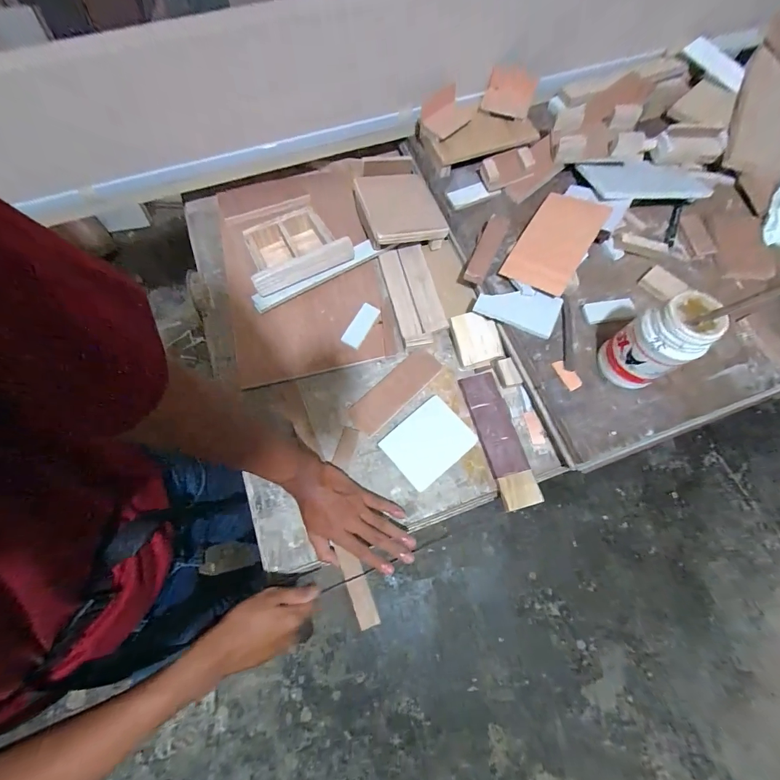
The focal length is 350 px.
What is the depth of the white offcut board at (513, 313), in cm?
54.2
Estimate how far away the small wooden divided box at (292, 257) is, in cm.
59.6
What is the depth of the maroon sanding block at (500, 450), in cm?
52.2
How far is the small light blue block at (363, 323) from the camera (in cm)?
57.8
